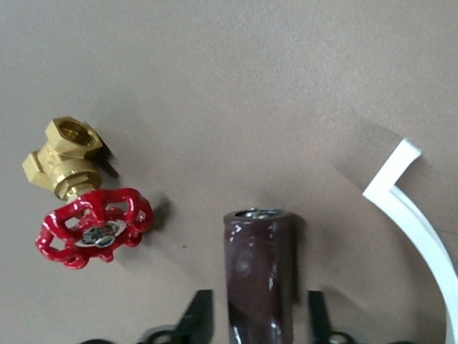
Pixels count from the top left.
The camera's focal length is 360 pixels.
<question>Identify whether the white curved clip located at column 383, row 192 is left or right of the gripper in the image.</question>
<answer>The answer is right.</answer>
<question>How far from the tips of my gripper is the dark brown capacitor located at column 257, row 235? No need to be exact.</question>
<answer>roughly 5 centimeters</answer>
